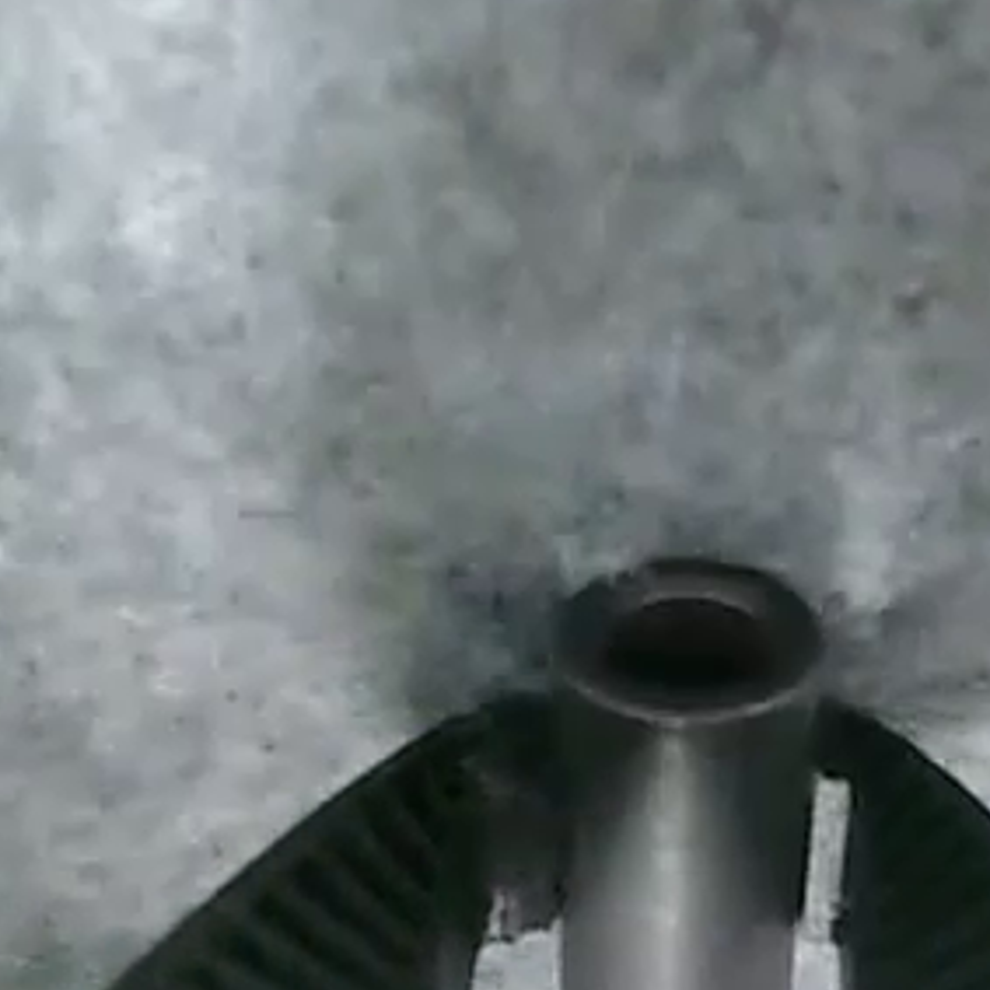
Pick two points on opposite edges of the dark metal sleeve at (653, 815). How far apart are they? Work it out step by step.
Real span ≈ 1.8 cm
Opposite edges: (565, 810), (806, 826)
Span in pixels = sqrt((806 - 565)^2 + (826 - 810)^2) = 242 px
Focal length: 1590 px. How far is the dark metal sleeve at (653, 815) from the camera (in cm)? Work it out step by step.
Distance from the camera = focal length * real span / span in pixels = 1590 * 1.8 / 242 = 11.8 cm
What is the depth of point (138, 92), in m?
0.105
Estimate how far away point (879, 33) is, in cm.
10.3
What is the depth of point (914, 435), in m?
0.119
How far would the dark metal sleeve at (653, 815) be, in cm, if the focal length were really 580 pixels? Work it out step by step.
Distance from the camera = focal length * real span / span in pixels = 580 * 1.8 / 242 = 4.3 cm
